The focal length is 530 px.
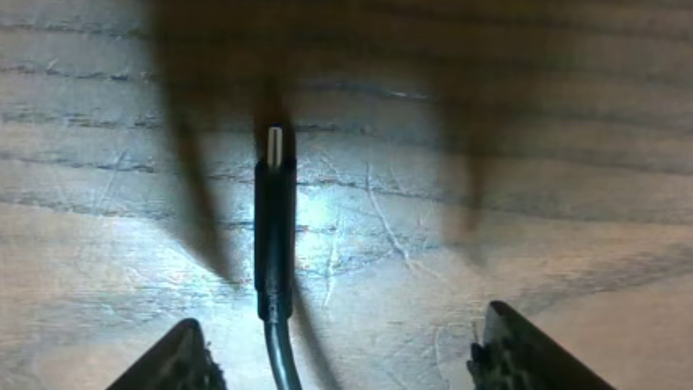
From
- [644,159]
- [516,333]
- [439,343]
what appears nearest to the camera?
[516,333]

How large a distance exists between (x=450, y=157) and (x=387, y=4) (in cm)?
3.1

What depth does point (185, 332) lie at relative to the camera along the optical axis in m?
0.086

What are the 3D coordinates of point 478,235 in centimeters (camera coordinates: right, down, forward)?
(2.7, 0.8, 11.1)

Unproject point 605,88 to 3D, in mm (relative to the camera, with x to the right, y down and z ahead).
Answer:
(47, -19, 96)

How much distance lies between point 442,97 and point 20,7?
7.1 cm

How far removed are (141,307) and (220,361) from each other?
0.023m

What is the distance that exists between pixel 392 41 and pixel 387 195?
30 mm

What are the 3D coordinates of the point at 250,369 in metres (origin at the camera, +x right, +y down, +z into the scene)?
(-0.023, 0.041, 0.125)

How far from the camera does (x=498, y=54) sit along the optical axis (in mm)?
91

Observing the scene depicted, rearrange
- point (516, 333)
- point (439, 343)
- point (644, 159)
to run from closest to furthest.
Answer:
point (516, 333)
point (644, 159)
point (439, 343)

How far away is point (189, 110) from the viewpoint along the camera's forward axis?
91 millimetres

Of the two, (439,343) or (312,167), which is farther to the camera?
(439,343)

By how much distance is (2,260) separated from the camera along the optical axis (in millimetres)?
104

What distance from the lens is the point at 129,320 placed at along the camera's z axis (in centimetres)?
11.5

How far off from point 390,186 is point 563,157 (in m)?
0.034

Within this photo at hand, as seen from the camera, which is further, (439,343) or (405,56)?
(439,343)

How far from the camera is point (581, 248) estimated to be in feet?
0.378

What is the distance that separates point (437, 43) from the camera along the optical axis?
8.9cm

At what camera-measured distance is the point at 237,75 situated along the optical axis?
8.9 centimetres

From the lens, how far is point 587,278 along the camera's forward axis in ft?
0.392
